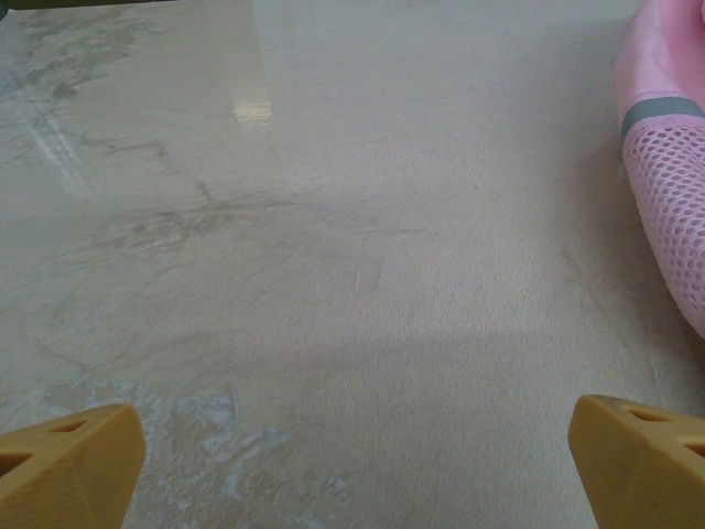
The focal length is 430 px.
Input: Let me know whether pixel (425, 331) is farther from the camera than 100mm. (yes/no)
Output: Yes.
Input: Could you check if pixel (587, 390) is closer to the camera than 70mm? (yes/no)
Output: No.
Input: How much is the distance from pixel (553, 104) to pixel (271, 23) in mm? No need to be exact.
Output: Approximately 207mm.
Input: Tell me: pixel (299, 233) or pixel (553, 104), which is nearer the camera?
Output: Pixel (299, 233).
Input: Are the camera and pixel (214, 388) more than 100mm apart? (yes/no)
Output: Yes.
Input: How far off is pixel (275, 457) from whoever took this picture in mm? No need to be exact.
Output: Approximately 143mm.
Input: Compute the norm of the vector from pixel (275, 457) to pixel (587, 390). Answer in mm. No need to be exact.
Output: Approximately 111mm.
